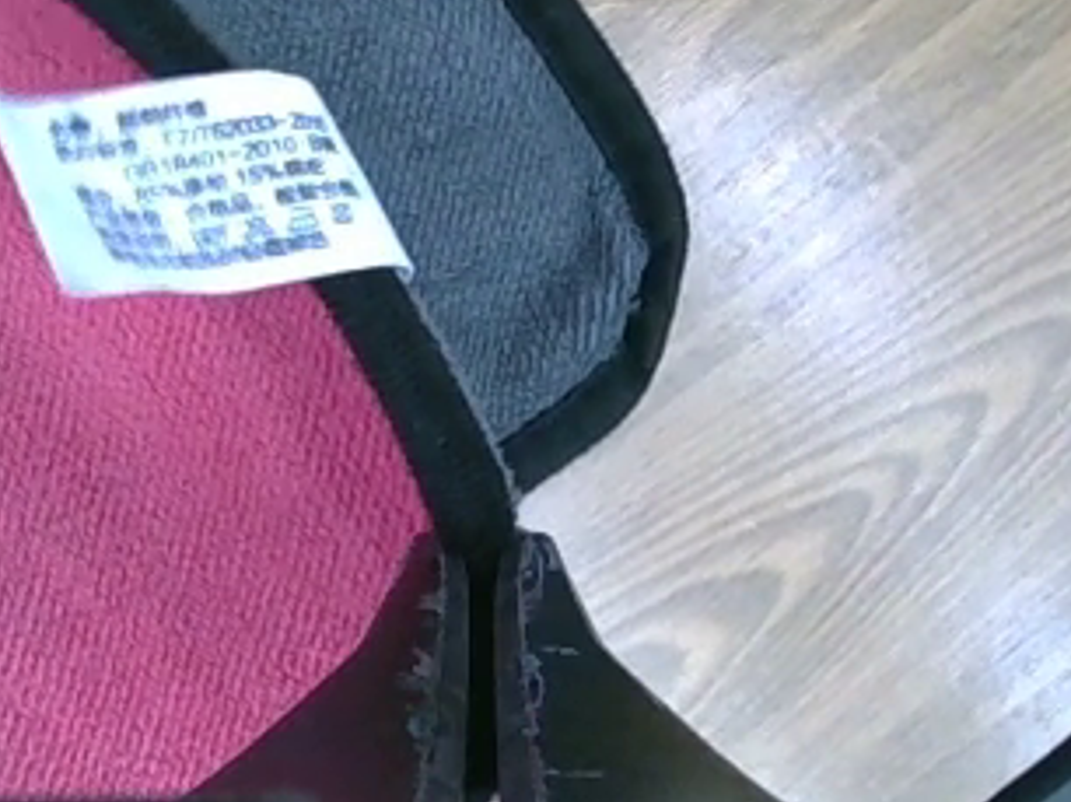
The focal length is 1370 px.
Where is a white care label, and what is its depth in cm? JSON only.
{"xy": [204, 183], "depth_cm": 14.2}
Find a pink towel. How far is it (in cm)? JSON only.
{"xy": [12, 537], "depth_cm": 18.2}
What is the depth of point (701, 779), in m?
0.082
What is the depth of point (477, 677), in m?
0.106
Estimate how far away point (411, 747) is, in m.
0.086
